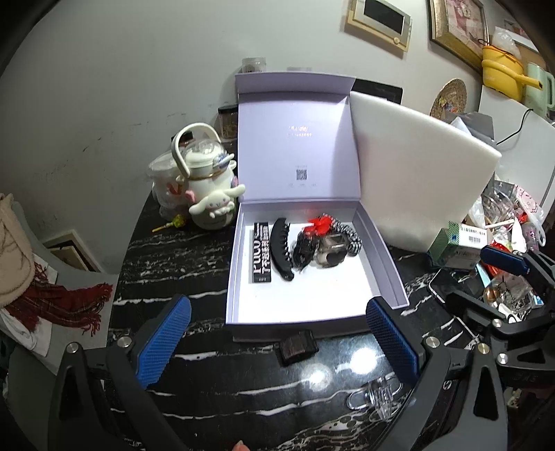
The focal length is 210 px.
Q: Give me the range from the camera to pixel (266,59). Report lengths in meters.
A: About 0.403 m
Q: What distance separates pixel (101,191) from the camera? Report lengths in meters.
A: About 0.513 m
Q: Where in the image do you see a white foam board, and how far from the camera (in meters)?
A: (416,173), 0.276 m
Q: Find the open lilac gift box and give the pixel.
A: (305,309)
